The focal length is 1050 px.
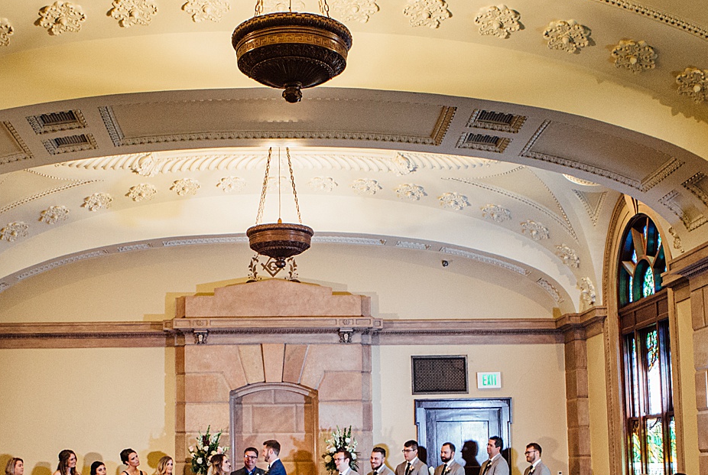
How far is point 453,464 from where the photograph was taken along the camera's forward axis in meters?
13.2

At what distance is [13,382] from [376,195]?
5764mm

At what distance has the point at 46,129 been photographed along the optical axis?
862 centimetres

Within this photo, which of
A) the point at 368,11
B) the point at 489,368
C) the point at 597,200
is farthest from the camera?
the point at 489,368

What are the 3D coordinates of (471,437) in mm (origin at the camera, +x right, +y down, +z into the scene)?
(1626, 2801, 14738)

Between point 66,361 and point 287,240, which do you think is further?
point 66,361

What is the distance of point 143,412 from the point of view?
14366 mm

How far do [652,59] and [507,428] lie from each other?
25.4 ft

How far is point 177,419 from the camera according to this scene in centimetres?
1434

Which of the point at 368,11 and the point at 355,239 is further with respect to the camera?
the point at 355,239

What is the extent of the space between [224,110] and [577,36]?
284 centimetres

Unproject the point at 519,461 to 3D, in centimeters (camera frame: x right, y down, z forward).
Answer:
(228, 311, 1471)

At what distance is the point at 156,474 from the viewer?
1291 cm

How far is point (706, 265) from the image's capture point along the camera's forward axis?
9.50 meters

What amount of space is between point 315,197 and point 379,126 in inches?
179

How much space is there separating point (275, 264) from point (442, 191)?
2.77 m

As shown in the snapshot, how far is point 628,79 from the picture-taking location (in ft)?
27.9

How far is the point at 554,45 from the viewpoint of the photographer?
8181 millimetres

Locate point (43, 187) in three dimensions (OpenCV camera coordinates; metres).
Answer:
(-3.71, -0.60, 12.21)

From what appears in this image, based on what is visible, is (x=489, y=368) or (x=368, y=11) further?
(x=489, y=368)

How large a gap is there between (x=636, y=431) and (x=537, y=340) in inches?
112

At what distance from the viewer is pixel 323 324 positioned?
47.6ft

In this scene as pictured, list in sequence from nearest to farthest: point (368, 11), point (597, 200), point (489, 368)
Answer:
point (368, 11) → point (597, 200) → point (489, 368)
